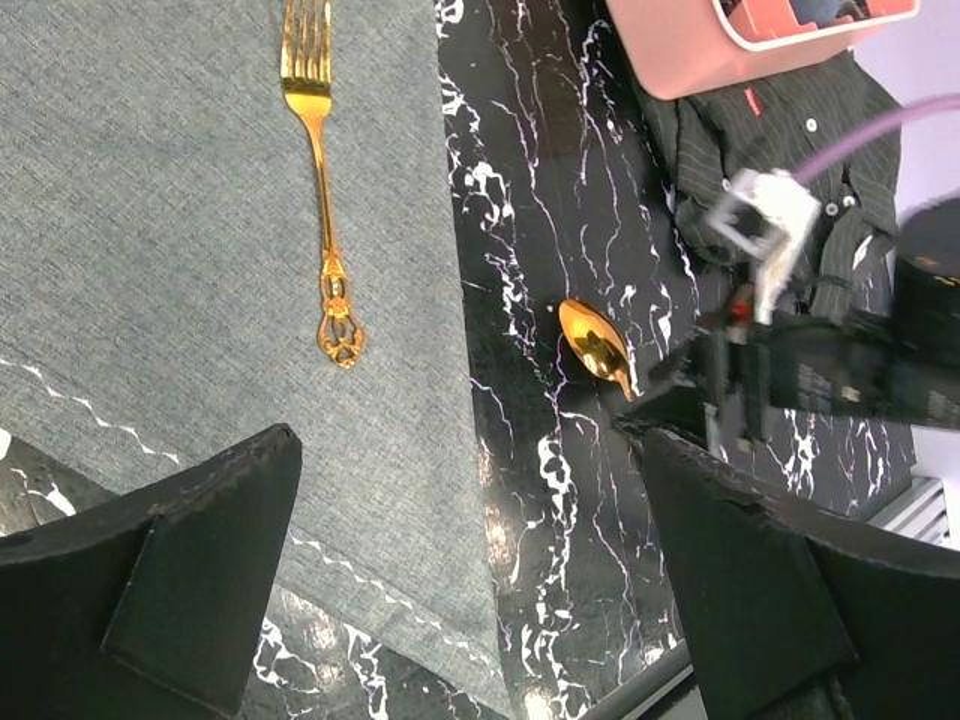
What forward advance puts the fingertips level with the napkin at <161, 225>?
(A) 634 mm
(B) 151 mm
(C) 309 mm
(B) 151 mm
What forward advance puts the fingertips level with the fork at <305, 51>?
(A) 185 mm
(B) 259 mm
(B) 259 mm
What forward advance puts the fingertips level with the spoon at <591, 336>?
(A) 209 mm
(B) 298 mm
(A) 209 mm
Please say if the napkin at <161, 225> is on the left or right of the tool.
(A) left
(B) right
(A) left
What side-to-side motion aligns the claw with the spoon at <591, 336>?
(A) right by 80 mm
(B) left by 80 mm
(A) right by 80 mm
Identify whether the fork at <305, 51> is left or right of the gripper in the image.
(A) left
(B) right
(A) left
